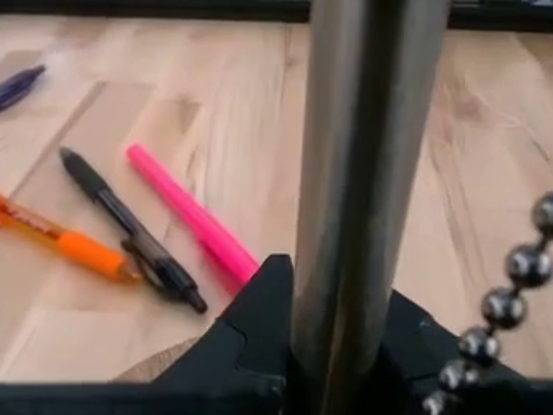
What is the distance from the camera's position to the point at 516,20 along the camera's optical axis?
43.2cm

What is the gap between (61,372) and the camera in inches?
7.77

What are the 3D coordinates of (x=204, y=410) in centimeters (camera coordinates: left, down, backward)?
(0.5, 1.4, -3.5)

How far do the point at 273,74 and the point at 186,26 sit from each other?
0.13 m

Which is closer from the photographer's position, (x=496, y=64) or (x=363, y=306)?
(x=363, y=306)

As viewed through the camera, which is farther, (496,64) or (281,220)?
(496,64)

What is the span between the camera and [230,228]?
0.26 meters

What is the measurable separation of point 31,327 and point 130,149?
0.398ft

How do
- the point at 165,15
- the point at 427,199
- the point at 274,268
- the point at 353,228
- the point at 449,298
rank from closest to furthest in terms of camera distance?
the point at 353,228, the point at 274,268, the point at 449,298, the point at 427,199, the point at 165,15

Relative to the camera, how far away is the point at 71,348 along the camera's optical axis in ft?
0.68

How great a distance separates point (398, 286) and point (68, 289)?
0.15 metres

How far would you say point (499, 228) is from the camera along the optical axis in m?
0.26

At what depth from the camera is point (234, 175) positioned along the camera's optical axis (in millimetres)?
293

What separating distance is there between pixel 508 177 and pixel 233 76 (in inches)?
8.03

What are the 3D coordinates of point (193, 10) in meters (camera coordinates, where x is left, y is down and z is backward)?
(0.077, -0.182, -0.470)

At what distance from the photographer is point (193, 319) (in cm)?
21.6

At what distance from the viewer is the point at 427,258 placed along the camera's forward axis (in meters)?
0.24

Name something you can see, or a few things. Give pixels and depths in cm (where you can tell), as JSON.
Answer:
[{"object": "bead chain", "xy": [552, 221]}, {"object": "metal post", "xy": [366, 175], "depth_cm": 5.4}]
